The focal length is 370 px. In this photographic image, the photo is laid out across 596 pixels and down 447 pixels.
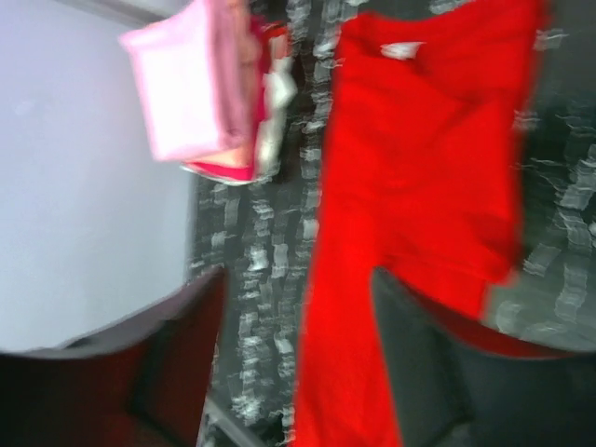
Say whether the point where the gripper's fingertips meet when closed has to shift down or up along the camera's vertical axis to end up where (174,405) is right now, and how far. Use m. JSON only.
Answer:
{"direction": "down", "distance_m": 0.026}

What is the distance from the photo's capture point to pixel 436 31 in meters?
0.363

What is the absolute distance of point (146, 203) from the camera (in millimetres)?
722

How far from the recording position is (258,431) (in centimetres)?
60.0

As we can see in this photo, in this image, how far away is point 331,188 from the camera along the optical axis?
468mm

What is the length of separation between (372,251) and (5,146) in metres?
0.576

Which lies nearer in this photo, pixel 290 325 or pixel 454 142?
pixel 454 142

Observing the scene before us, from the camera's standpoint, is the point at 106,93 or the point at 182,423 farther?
the point at 106,93

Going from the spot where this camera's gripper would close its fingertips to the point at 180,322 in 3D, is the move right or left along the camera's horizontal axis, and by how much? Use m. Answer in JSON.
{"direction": "left", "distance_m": 0.030}

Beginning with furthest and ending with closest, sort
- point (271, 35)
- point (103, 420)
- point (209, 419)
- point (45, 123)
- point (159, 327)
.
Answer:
1. point (209, 419)
2. point (45, 123)
3. point (271, 35)
4. point (159, 327)
5. point (103, 420)

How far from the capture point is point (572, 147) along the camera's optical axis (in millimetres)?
287

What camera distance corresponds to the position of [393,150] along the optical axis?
398 millimetres

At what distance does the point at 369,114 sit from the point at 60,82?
511mm

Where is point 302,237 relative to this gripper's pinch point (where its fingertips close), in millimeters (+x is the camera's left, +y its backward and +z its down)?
(-2, -366, -5)

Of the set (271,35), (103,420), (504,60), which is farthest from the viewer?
(271,35)

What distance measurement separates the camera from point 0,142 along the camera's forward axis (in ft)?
1.809

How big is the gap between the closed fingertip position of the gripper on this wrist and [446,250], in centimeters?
25.4

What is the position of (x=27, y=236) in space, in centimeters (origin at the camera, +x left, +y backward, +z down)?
(45.6, -59.9, 1.4)

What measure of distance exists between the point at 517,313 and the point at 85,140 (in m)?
0.684

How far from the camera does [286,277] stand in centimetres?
54.3

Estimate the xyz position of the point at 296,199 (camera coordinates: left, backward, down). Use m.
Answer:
(0.007, -0.522, -0.040)

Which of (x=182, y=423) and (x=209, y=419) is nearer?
(x=182, y=423)

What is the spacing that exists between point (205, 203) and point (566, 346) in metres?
0.597

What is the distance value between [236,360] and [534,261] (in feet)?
1.664

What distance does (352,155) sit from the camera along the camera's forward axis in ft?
1.438

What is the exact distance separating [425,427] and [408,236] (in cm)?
31.5

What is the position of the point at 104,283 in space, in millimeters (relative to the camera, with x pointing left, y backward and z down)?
(380, -698, 108)
